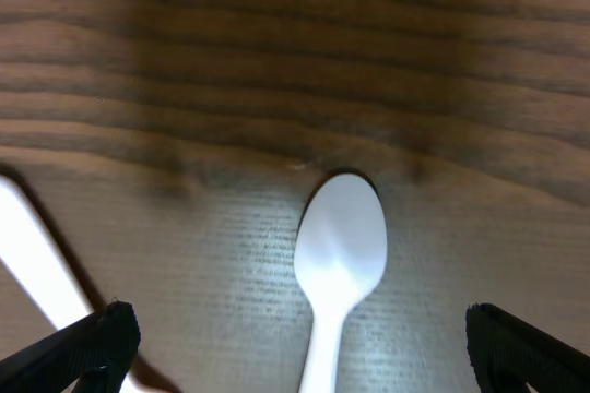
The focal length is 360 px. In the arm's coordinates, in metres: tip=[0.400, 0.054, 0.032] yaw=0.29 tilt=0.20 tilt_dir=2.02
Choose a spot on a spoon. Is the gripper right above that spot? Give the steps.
Spoon: at (340, 262)
Spot straight below the gripper: (298, 263)
Offset right in the picture ≈ 0.015 m
Offset up in the picture ≈ 0.002 m
Picture right, in the arm's axes = (cos(yaw), sin(yaw)) = (cos(0.29), sin(0.29)) = (0.958, 0.286)
Picture up, in the arm's axes = (-sin(yaw), cos(yaw)) = (-0.286, 0.958)
Move = offset right × picture right + offset up × picture up = 0.015 × (0.958, 0.286) + 0.002 × (-0.286, 0.958) = (0.014, 0.006) m
New position = tip + move = (0.400, 0.054) + (0.014, 0.006) = (0.414, 0.060) m
Distance to move = √(0.014² + 0.006²) = 0.015 m
Lined up (within 0.02 m)? 0.015 < 0.02, so yes
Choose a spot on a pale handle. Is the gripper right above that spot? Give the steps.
Pale handle: at (325, 343)
Spot straight below the gripper: (298, 263)
Offset right in the picture ≈ 0.011 m
Offset up in the picture ≈ -0.039 m
Picture right, in the arm's axes = (cos(yaw), sin(yaw)) = (cos(0.29), sin(0.29)) = (0.958, 0.286)
Picture up, in the arm's axes = (-sin(yaw), cos(yaw)) = (-0.286, 0.958)
Move = offset right × picture right + offset up × picture up = 0.011 × (0.958, 0.286) + (-0.039) × (-0.286, 0.958) = (0.022, -0.034) m
New position = tip + move = (0.400, 0.054) + (0.022, -0.034) = (0.422, 0.020) m
Distance to move = √(0.022² + (-0.034)²) = 0.040 m
Lined up (within 0.02 m)? 0.040 ≥ 0.02, so no
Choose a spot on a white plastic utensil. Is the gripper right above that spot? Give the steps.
White plastic utensil: at (0, 212)
Spot straight below the gripper: (298, 263)
Offset right in the picture ≈ -0.112 m
Offset up in the picture ≈ 0.018 m
Picture right, in the arm's axes = (cos(yaw), sin(yaw)) = (cos(0.29), sin(0.29)) = (0.958, 0.286)
Picture up, in the arm's axes = (-sin(yaw), cos(yaw)) = (-0.286, 0.958)
Move = offset right × picture right + offset up × picture up = -0.112 × (0.958, 0.286) + 0.018 × (-0.286, 0.958) = (-0.112, -0.015) m
New position = tip + move = (0.400, 0.054) + (-0.112, -0.015) = (0.288, 0.039) m
Distance to move = √((-0.112)² + (-0.015)²) = 0.113 m
Lined up (within 0.02 m)? 0.113 ≥ 0.02, so no
